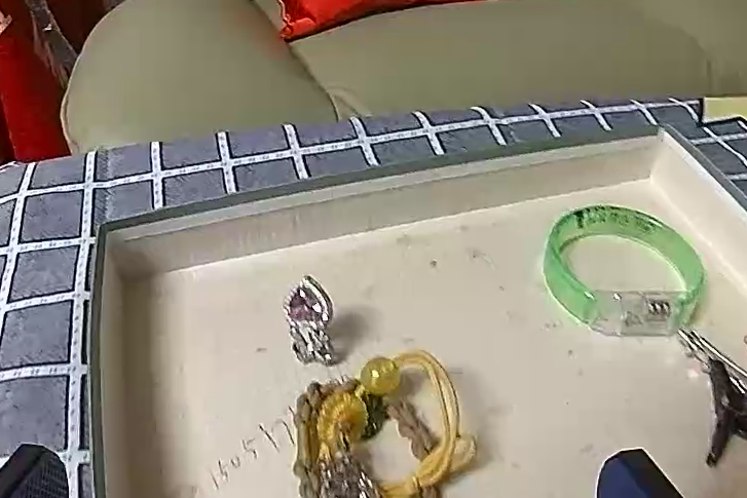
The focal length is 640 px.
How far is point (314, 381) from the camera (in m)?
0.235
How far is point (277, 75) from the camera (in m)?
0.595
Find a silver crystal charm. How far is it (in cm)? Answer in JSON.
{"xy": [307, 310], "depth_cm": 22.8}
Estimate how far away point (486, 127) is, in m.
0.367
